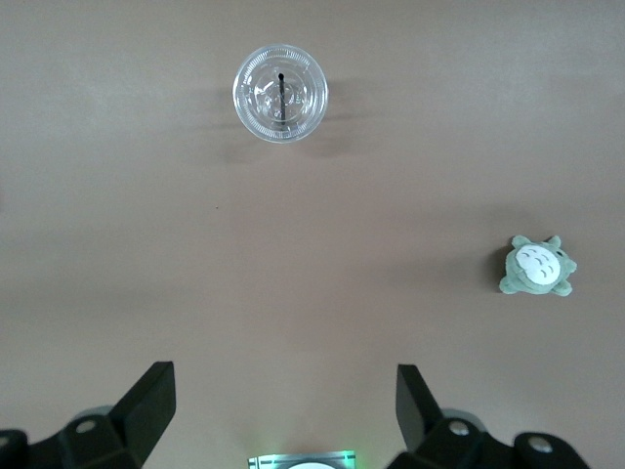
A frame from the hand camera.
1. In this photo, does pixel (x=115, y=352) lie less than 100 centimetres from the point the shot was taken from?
Yep
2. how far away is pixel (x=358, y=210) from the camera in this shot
Its depth is about 57.1 centimetres.
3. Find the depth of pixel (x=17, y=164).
Somewhere near 54.2 centimetres.
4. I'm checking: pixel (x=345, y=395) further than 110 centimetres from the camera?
Nope
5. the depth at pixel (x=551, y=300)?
Approximately 61.7 centimetres.
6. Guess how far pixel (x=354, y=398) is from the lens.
The depth is 65.7 centimetres.
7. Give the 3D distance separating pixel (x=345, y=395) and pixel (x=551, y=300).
Somewhere around 37.9 centimetres.
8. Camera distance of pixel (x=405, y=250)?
Roughly 58.9 centimetres.
